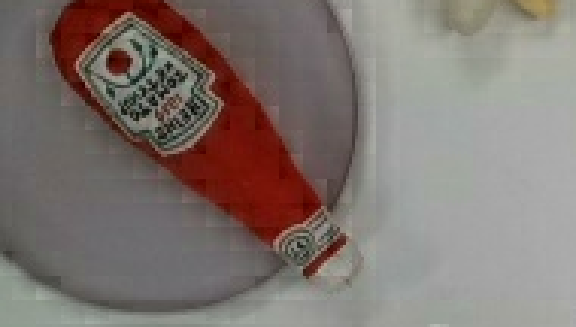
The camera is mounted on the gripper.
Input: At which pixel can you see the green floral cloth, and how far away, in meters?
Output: I'd need a view that shows the green floral cloth, and this one doesn't.
Input: Can the camera see the pale mauve plate right now? Write 1 for yes and 0 for no.
Output: 1
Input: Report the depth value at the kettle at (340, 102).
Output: I'd need a view that shows the kettle, and this one doesn't.
Input: Determine whether the ketchup at (201, 137) is positioned at a distance of less than 0.4 m from the camera. Write 1 for yes and 0 for no.
Output: 0
Input: i need the depth for the spot at (377, 101)
Output: about 0.550 m
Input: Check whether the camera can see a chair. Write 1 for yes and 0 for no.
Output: 0
Input: Give an estimate of the distance between the spot at (471, 122) and the spot at (450, 158).
Output: about 0.025 m
